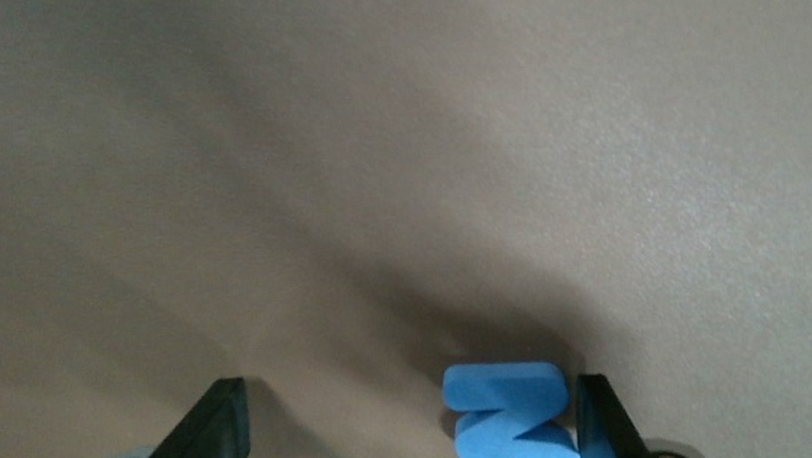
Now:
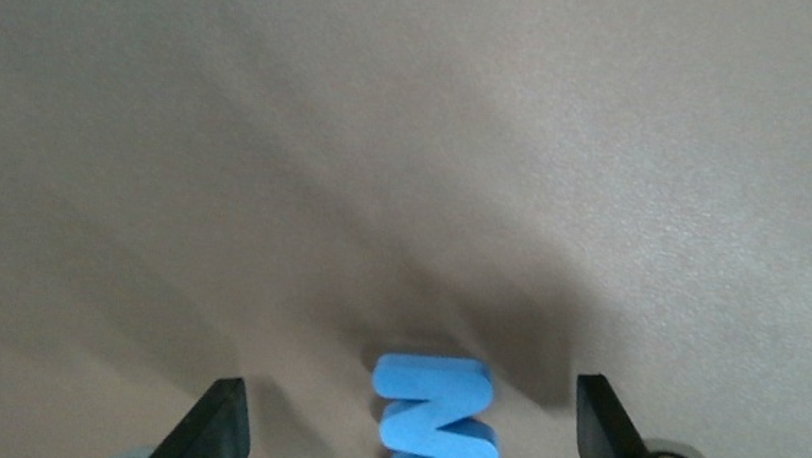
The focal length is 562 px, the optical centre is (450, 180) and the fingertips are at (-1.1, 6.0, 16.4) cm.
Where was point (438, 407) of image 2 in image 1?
[512, 415]
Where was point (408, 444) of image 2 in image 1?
[486, 456]
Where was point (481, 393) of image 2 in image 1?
[555, 397]
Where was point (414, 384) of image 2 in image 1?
[486, 394]
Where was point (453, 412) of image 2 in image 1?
[529, 419]
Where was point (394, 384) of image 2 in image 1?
[465, 396]
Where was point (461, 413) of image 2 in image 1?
[536, 420]
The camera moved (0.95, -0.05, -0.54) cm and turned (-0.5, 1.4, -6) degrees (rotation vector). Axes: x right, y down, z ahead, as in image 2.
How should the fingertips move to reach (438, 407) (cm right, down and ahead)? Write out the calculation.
Same point in image 1: (512, 415)
Lens distortion: small
With the camera's turn undone = (512, 415) rotated by (0.5, -1.4, 6) degrees = (473, 413)
Disparity in x = 473 - 438 = 35 px
Pixels from centre = 473 - 450 = 23 px
Depth = (focal length · move right - pixels from centre · move ahead) / disparity = (562 · 0.95 - 23 · (-0.54)) / 35 = (533.9 - (-12.42)) / 35 = 546.32 / 35 = 15.6 cm
Right of the camera = (x - centre x) · depth / focal length = (438 - 450) · 15.6 / 562 = -0.3 cm
Down from the camera = (y - centre y) · depth / focal length = (407 - 180) · 15.6 / 562 = 6.3 cm
From the fingertips = (right, down, depth) - fingertips = (-0.3, 6.3, 15.6) - (-1.1, 6.0, 16.4) = (0.8, 0.3, -0.8) cm
Would the fingertips close on that exact spot? yes
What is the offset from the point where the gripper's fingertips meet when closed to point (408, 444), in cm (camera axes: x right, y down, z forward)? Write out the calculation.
Same point in image 1: (486, 456)
Lens distortion: small
With the camera's turn undone = (486, 456) rotated by (0.5, -1.4, 6) degrees = (443, 451)
Disparity in x = 443 - 408 = 35 px
Pixels from centre = 443 - 450 = -7 px
Depth = (focal length · move right - pixels from centre · move ahead) / disparity = (562 · 0.95 - (-7) · (-0.54)) / 35 = (533.9 - 3.78) / 35 = 530.12 / 35 = 15.1 cm
Right of the camera = (x - centre x) · depth / focal length = (408 - 450) · 15.1 / 562 = -1.1 cm
Down from the camera = (y - centre y) · depth / focal length = (444 - 180) · 15.1 / 562 = 7.1 cm
From the fingertips = (right, down, depth) - fingertips = (-1.1, 7.1, 15.1) - (-1.1, 6.0, 16.4) = (0.0, 1.1, -1.3) cm
Would the fingertips close on that exact spot? maybe
